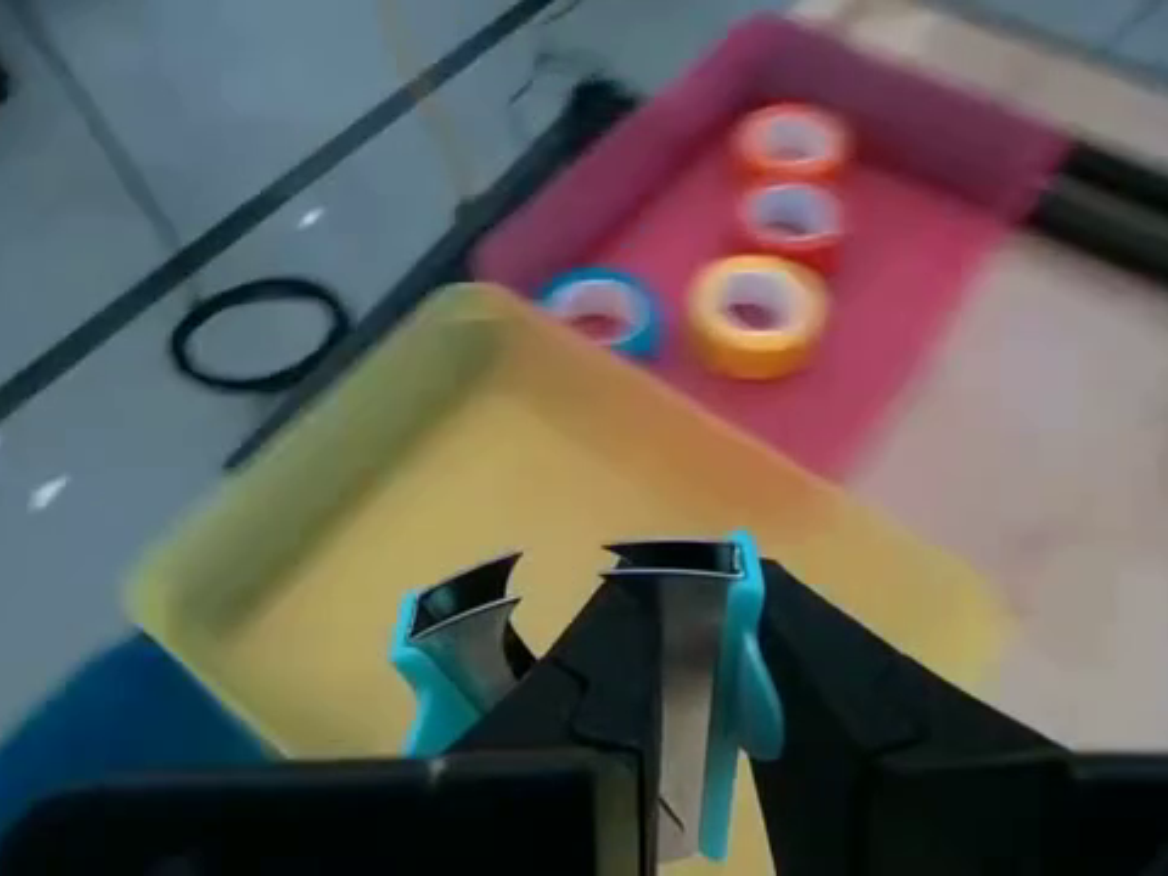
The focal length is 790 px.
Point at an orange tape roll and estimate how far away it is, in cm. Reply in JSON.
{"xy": [760, 295], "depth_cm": 39.5}
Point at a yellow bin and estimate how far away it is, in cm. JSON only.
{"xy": [495, 441], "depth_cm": 37.9}
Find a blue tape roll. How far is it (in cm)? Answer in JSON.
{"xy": [587, 293], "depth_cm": 40.5}
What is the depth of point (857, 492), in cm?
36.7
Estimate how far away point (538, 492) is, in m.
0.365
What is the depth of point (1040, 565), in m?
0.347
